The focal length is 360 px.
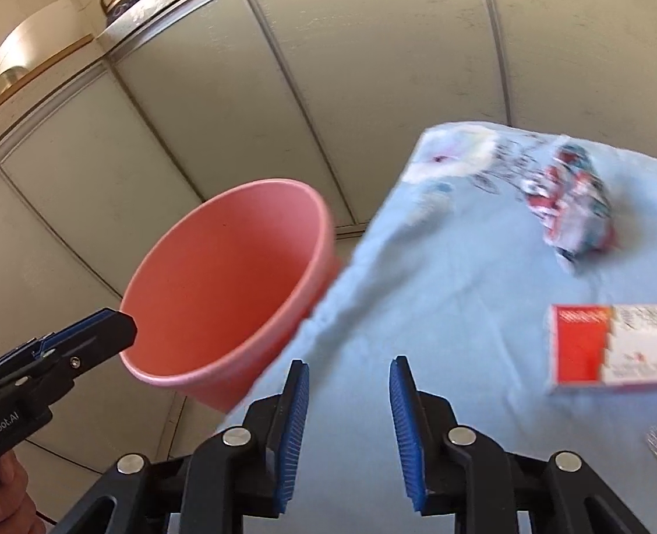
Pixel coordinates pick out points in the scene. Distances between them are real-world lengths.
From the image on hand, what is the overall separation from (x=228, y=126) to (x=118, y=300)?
0.45m

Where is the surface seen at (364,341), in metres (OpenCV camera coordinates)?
(0.021, 0.044, 0.206)

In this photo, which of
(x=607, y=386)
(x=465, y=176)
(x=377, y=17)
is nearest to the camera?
(x=607, y=386)

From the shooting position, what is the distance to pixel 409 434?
8.1 centimetres

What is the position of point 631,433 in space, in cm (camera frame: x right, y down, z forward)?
(14.4, 7.9, 11.1)

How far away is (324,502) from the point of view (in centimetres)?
15.3

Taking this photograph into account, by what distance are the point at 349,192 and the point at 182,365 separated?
1.959 feet

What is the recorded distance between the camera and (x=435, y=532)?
0.409ft

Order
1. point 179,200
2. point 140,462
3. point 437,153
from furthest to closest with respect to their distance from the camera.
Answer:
point 179,200, point 437,153, point 140,462

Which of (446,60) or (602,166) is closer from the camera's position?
(602,166)

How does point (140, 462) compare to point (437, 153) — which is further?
point (437, 153)

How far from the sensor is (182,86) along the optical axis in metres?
0.67

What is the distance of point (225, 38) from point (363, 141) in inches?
14.27

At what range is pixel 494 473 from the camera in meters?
0.06

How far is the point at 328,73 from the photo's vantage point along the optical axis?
0.61m

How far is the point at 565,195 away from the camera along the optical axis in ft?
0.53

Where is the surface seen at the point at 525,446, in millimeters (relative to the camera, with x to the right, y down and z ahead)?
(91, 84, 134)

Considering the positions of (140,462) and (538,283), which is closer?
(140,462)

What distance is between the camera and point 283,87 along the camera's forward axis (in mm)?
648

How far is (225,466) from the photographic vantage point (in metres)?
0.07

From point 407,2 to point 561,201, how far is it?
512mm

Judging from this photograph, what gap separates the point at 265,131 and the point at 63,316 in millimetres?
566

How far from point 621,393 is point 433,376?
0.10 m
